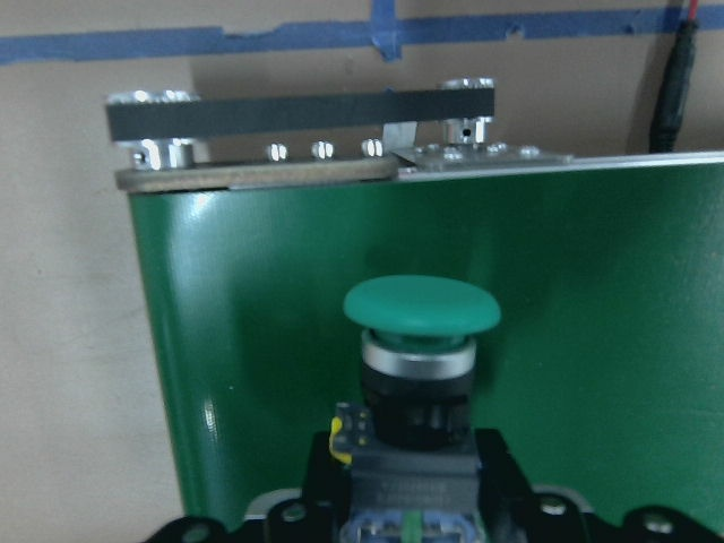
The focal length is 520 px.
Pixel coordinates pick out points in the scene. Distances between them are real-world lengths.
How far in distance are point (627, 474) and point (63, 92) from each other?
25.7 centimetres

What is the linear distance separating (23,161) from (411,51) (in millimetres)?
161

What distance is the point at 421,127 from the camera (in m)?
0.211

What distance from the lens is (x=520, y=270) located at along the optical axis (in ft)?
0.542

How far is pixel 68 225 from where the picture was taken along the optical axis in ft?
0.714

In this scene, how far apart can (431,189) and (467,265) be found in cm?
2.7

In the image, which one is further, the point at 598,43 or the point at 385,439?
the point at 598,43

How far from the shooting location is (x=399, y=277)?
0.495 ft

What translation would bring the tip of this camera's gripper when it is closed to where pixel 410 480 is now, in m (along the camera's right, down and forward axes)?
(-0.001, -0.006, -0.029)

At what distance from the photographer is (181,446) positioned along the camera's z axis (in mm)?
172

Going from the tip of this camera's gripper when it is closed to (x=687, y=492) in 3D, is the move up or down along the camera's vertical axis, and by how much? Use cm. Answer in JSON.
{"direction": "down", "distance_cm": 2.6}

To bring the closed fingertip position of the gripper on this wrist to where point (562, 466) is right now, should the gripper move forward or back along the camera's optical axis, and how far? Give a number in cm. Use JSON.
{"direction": "forward", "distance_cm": 2.8}

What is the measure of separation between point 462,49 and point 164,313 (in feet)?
0.504

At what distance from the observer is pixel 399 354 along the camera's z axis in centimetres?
13.1

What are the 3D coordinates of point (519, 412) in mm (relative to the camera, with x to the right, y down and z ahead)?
(53, 47, 180)

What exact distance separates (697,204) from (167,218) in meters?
0.162

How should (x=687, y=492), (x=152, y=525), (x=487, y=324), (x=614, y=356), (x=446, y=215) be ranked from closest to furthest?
(x=487, y=324) → (x=446, y=215) → (x=614, y=356) → (x=687, y=492) → (x=152, y=525)

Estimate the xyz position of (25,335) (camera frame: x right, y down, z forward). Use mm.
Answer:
(-149, 27, 230)

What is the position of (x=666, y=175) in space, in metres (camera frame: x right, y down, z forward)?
(0.093, -0.030, 0.162)

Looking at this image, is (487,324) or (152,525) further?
(152,525)

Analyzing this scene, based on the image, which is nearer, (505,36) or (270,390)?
(270,390)

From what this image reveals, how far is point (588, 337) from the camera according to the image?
17.5cm

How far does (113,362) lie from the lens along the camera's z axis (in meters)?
0.238

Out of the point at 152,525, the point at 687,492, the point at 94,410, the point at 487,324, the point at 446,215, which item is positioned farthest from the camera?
the point at 152,525

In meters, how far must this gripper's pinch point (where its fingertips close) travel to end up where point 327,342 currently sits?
0.044

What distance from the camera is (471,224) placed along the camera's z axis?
0.522 feet

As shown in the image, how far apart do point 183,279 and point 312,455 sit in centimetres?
6.3
